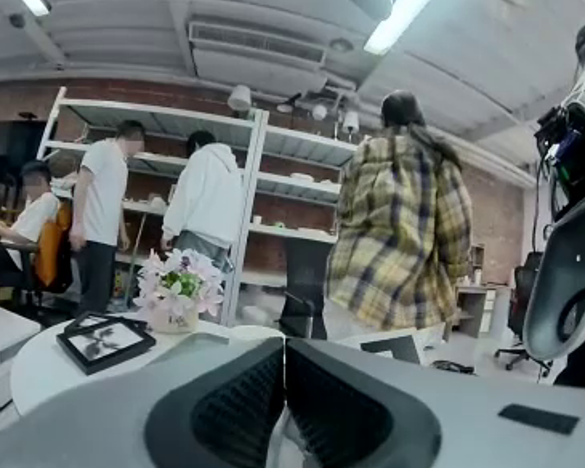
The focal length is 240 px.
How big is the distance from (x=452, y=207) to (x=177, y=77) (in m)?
3.119

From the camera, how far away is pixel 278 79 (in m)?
2.374

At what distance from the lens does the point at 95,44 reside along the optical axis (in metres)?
2.067

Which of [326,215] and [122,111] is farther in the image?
[326,215]

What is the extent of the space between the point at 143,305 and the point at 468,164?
14.823ft

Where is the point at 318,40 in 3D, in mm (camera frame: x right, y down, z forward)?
(284, -2006, 2088)

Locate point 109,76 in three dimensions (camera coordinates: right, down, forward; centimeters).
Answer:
(-239.4, -206.1, 232.5)

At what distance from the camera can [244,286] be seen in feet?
8.431

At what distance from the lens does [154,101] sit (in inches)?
98.53

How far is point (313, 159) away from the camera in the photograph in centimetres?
273.8

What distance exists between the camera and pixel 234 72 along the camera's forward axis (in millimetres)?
2314

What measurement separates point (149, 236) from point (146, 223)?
0.468ft

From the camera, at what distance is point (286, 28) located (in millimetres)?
1953

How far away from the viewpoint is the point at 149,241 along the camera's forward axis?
2353 millimetres

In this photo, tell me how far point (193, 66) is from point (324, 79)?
5.127 ft

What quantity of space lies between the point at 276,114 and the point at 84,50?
2949mm

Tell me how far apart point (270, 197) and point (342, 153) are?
36.86 inches

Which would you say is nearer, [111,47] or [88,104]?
[88,104]

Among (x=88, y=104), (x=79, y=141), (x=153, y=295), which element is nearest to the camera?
(x=153, y=295)

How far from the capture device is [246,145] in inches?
99.68

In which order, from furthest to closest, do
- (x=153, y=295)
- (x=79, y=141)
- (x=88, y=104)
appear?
(x=79, y=141), (x=88, y=104), (x=153, y=295)

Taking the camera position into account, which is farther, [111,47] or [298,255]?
[111,47]

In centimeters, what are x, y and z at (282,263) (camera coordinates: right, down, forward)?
(-10.8, 33.7, 272.1)
